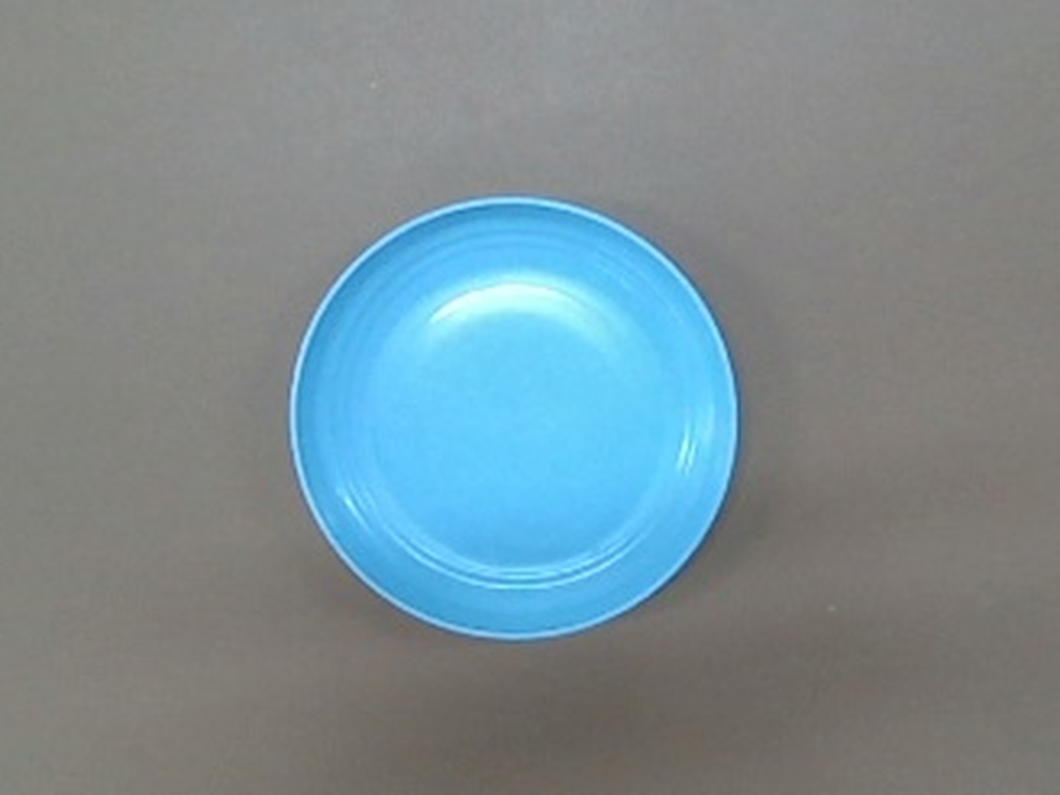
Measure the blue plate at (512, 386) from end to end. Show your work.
Physical span ~ 19.6 cm
Edges: (292, 418), (735, 418)
Apparent span = 735 - 292 = 443 px
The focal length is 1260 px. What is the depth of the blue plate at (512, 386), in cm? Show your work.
Distance from the camera = focal length * physical span / apparent span = 1260 * 19.6 / 443 = 55.7 cm
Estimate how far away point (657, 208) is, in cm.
56.5
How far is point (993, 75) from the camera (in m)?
0.555
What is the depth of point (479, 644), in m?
0.594
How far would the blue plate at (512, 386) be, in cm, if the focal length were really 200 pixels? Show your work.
Distance from the camera = focal length * physical span / apparent span = 200 * 19.6 / 443 = 8.8 cm
